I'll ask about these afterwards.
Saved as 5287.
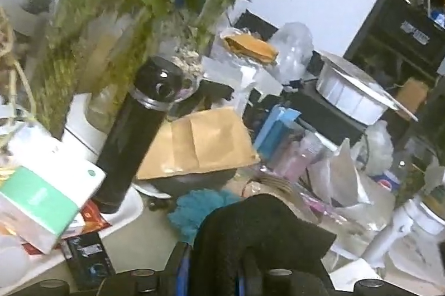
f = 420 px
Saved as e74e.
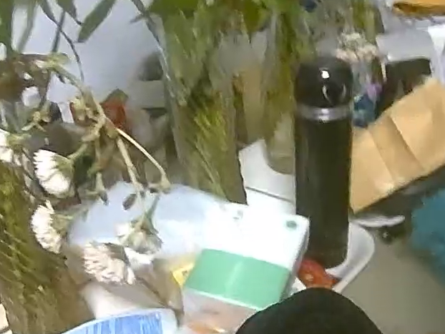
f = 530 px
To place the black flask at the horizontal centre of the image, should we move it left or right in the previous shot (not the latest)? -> right
